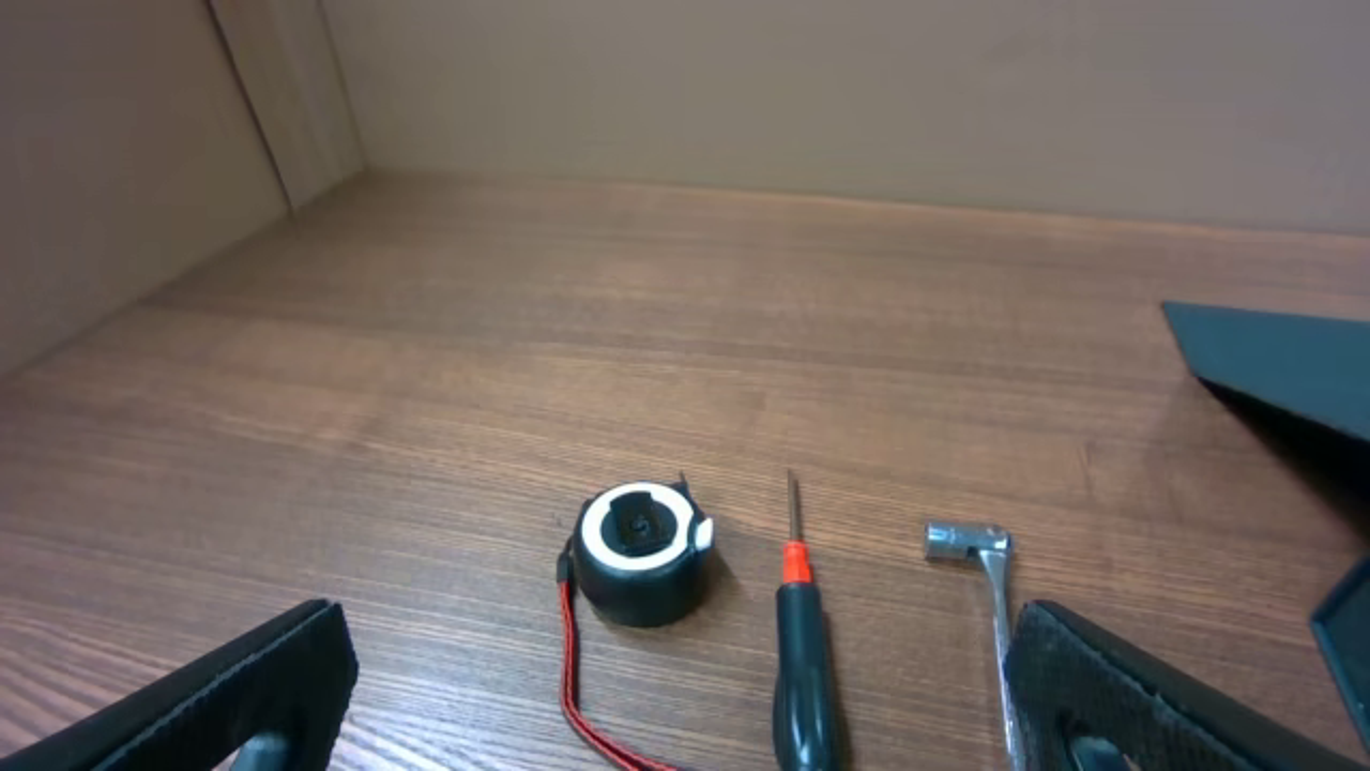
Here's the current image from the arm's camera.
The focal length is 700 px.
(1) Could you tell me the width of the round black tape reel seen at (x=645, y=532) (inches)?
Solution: 2.0 in
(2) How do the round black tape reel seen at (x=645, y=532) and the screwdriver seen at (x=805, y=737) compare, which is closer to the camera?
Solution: the screwdriver
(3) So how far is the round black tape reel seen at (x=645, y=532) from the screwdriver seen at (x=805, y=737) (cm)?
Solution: 9.4 cm
